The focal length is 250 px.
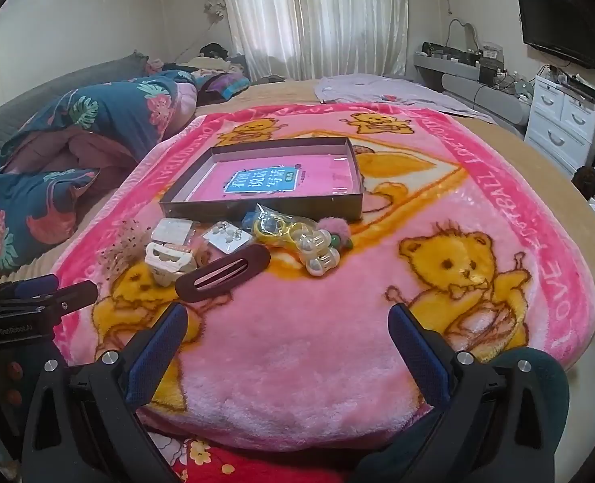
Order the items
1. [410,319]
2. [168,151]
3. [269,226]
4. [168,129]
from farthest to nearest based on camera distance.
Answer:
[168,129]
[168,151]
[269,226]
[410,319]

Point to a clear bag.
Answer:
[298, 234]

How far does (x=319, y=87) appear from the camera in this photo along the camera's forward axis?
1196mm

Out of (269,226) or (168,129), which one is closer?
(269,226)

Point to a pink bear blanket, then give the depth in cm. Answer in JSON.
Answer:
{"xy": [302, 346], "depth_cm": 20.4}

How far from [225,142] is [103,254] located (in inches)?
17.92

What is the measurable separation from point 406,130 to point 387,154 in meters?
0.193

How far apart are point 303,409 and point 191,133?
0.791 metres

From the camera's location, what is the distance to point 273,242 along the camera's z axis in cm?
28.0

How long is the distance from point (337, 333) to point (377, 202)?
215mm

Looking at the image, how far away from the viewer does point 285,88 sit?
1.278 meters

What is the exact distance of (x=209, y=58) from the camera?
195.1 cm

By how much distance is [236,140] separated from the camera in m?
0.619

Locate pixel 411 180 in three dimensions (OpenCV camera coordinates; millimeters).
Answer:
(198, -105, 387)

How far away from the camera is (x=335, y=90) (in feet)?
3.318

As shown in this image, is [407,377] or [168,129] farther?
[168,129]

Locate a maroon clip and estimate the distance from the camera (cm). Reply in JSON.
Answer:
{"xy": [222, 276], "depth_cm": 24.2}

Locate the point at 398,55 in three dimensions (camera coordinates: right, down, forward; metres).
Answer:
(1.222, -2.177, 2.100)

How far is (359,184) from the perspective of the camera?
1.091 ft

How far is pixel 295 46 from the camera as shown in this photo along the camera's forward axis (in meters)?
2.099
